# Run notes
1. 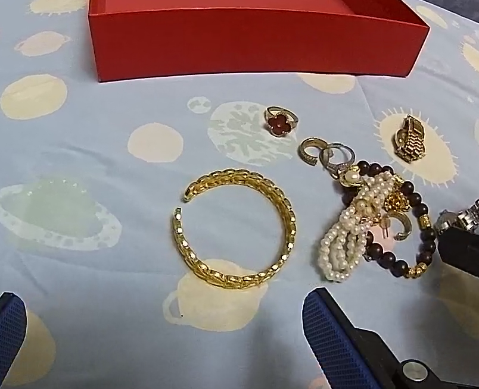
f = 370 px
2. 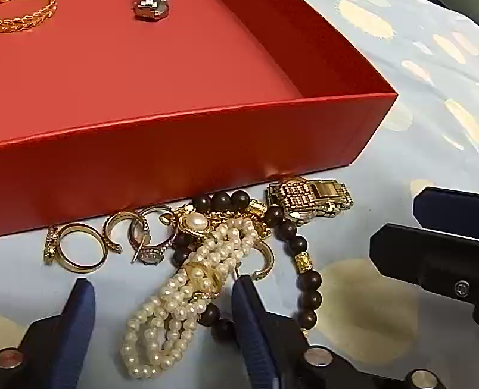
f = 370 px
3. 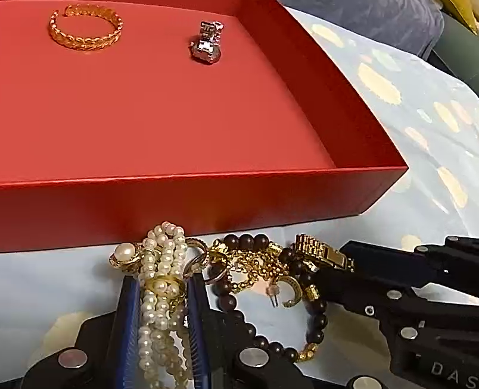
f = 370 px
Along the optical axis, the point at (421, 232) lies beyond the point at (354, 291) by 9.9 centimetres.
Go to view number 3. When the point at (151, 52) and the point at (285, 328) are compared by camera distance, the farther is the point at (151, 52).
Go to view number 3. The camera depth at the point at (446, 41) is 107.4 centimetres.
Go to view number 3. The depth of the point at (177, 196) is 14.5 centimetres.
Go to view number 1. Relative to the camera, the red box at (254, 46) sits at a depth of 22.1 centimetres.
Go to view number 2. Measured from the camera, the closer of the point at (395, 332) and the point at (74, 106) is the point at (395, 332).
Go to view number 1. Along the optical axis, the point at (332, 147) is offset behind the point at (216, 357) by 7.7 centimetres.
